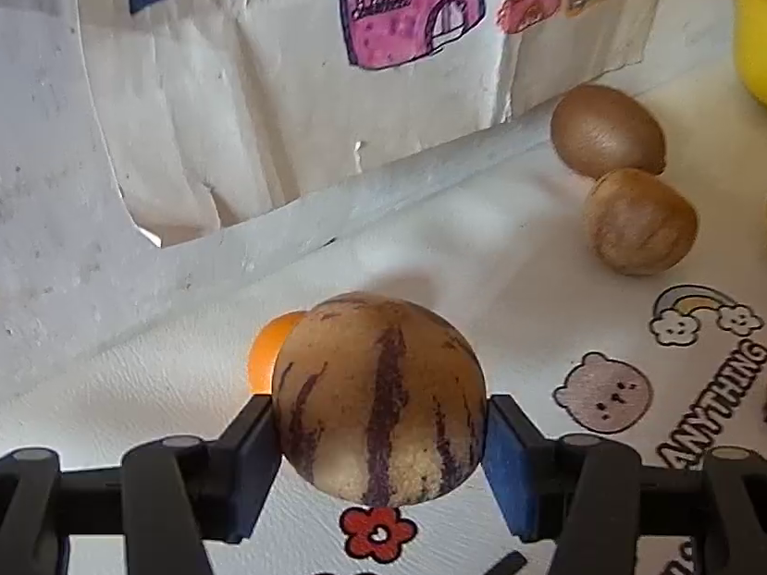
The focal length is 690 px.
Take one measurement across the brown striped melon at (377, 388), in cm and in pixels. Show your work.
Real size ≈ 4.4 cm
Opposite edges: (365, 505), (388, 298)
Size in pixels = √((388 − 365)² + (505 − 298)²) = 208 px
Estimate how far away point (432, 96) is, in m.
0.287
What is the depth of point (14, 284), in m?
0.205
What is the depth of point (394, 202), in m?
0.311
